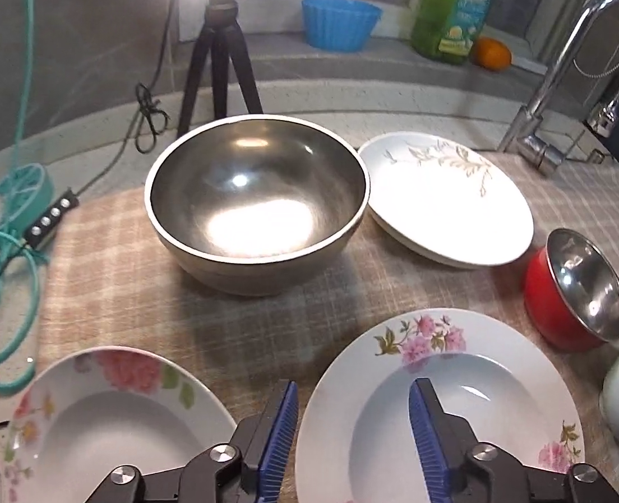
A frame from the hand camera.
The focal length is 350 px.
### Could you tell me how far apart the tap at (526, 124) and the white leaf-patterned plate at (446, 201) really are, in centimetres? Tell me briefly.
Around 19.8 cm.

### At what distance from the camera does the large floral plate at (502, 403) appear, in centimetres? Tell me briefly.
That's 19.3 cm.

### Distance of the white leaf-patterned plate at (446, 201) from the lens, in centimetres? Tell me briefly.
Roughly 32.7 cm from the viewpoint.

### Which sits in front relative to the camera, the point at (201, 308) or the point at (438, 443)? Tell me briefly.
The point at (438, 443).

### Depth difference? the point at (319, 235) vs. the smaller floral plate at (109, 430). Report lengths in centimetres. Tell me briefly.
7.7 cm farther.

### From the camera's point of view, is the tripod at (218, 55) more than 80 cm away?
No

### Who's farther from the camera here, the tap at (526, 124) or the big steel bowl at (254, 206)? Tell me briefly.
The tap lies farther out.

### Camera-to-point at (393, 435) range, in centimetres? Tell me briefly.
Depth: 18.1 cm.

